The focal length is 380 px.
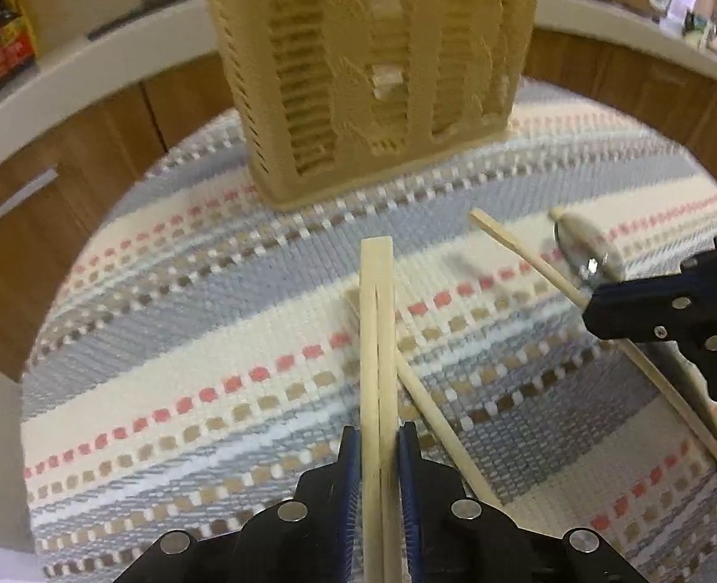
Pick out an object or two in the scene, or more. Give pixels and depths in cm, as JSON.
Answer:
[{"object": "tan slatted utensil basket", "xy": [374, 69], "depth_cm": 16.8}, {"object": "striped woven mat", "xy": [195, 367], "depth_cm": 16.5}]

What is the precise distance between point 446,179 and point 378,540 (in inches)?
7.90

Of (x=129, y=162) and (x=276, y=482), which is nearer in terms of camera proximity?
(x=276, y=482)

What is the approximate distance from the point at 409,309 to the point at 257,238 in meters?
0.095

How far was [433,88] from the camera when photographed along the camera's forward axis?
0.627 feet

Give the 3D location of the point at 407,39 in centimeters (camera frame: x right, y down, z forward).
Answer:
(2.2, -12.7, 16.0)

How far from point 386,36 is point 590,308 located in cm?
15.5

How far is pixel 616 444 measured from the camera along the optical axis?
0.131 m

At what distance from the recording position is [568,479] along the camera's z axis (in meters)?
0.125

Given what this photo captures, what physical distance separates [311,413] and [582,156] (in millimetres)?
268

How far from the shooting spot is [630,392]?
14.4 centimetres

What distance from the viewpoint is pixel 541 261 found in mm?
172

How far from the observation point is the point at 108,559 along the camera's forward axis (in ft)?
0.367

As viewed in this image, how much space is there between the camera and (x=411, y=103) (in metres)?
0.194

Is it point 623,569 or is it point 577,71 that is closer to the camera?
point 623,569

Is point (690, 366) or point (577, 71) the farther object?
point (577, 71)

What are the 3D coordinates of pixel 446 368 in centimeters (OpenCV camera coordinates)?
(3.8, 3.3, 15.8)

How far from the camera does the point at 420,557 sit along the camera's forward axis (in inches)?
2.45
